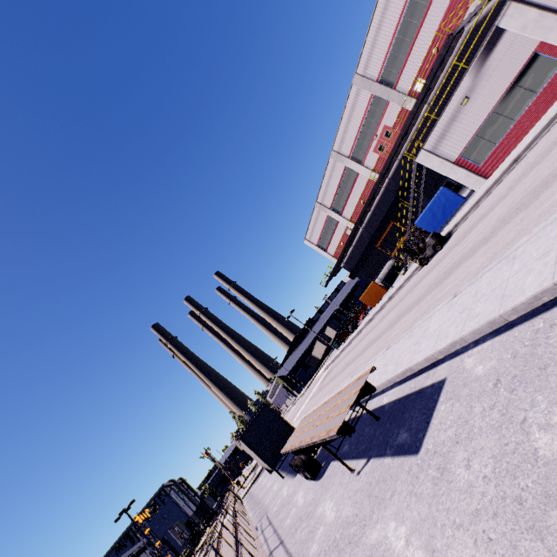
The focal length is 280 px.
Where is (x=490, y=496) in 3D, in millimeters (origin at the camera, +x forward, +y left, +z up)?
(3945, -3002, -3088)

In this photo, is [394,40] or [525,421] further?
[394,40]

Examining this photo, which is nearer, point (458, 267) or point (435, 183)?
point (458, 267)

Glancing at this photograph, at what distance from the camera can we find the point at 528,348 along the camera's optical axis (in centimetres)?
520

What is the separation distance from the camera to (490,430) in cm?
476

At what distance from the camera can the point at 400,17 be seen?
75.3 ft

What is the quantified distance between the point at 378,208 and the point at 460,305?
29.0m

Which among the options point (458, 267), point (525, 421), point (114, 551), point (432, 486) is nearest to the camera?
point (525, 421)

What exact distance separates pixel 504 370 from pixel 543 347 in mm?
841

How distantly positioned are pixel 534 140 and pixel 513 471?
57.0 feet

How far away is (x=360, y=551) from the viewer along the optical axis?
218 inches

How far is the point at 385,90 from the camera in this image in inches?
1048

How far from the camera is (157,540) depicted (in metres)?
32.7

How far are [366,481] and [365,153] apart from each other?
32.3 meters

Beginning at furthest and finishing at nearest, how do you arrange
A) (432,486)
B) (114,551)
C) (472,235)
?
1. (114,551)
2. (472,235)
3. (432,486)

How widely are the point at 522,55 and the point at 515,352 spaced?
18.6 meters

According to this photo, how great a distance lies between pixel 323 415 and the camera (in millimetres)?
10133

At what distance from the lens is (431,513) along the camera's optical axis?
15.6 ft

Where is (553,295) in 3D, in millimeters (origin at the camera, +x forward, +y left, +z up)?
(5074, -5003, -309)

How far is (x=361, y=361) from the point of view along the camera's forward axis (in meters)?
19.9

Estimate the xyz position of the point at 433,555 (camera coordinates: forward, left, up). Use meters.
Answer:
(4.14, -2.31, -4.13)

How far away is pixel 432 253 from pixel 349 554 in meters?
18.8
